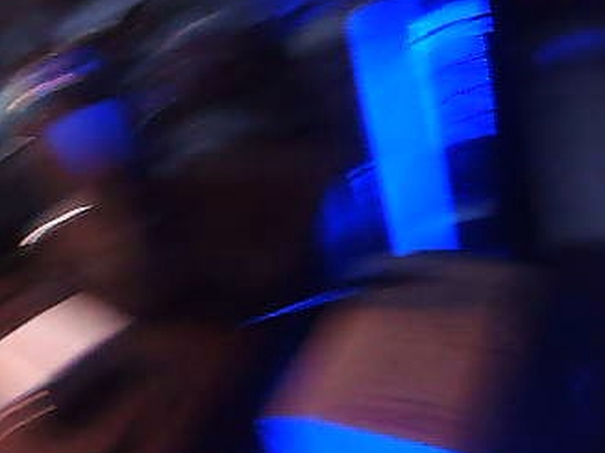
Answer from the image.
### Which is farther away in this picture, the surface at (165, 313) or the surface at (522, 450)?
surface at (165, 313)

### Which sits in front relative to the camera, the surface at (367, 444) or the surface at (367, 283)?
surface at (367, 444)

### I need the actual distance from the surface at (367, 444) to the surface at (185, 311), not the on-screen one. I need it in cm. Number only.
22.9

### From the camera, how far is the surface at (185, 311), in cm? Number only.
65.8

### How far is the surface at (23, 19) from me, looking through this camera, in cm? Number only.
126.0

